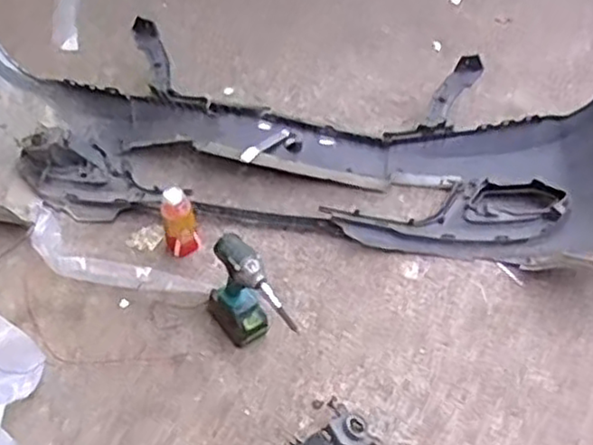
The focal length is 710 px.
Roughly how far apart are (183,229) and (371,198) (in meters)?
0.506

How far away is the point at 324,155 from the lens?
187.4 centimetres

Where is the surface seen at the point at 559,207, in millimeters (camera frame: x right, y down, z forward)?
(649, -37, 1741)

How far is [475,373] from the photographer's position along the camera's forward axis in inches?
60.33

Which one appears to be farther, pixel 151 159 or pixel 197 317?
pixel 151 159

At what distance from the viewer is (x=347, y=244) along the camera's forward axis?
1727mm

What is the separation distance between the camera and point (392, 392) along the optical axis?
59.25 inches

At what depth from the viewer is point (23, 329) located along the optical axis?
1.570 m

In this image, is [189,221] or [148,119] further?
[148,119]

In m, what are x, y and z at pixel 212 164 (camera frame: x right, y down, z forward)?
(-0.219, -0.153, 1.858)

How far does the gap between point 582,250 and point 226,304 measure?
84.9cm

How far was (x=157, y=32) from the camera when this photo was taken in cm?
197.5

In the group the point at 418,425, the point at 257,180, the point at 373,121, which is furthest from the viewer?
the point at 373,121

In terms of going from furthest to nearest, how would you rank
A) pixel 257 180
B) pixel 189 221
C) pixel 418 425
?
pixel 257 180 > pixel 189 221 > pixel 418 425

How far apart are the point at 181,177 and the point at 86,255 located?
0.362 meters

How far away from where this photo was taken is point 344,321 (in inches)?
63.26

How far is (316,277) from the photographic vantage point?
167.6cm

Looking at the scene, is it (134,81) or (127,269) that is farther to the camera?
(134,81)

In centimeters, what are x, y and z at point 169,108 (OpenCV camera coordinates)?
(-34.2, -30.5, 190.7)

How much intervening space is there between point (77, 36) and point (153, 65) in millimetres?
372

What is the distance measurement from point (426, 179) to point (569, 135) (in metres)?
0.391

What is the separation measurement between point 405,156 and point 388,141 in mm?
70

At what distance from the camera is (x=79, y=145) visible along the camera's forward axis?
5.843 ft
